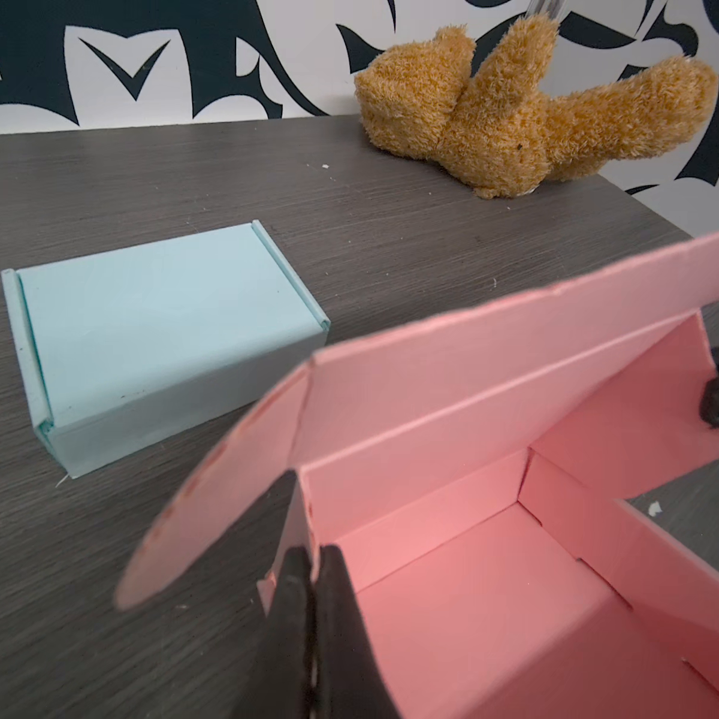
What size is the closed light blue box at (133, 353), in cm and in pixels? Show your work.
Actual size ≈ 15.4 cm
Edge pixels: (23, 378), (323, 312)
Size in pixels = √((323 - 23)² + (378 - 312)²) = 307 px
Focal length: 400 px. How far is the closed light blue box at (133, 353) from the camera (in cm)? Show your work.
Distance from the camera = focal length · actual size / size in pixels = 400 · 15.4 / 307 = 20.1 cm
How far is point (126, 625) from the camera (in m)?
0.17
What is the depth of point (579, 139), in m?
0.39
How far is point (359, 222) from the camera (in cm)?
38.2
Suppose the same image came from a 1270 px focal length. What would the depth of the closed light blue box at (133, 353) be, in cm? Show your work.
Distance from the camera = focal length · actual size / size in pixels = 1270 · 15.4 / 307 = 63.7 cm
